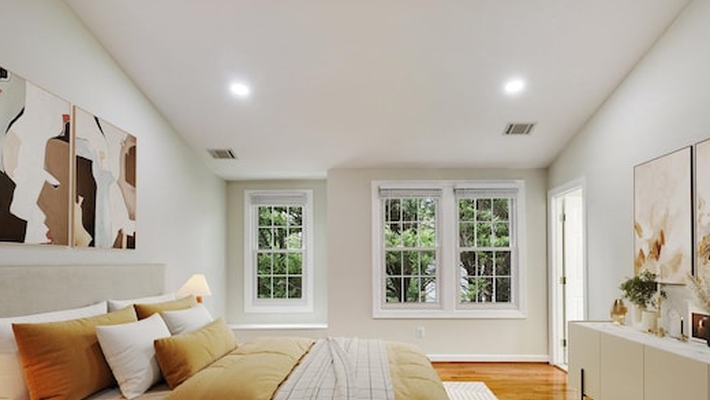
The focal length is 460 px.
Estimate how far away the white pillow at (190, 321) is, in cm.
289.5
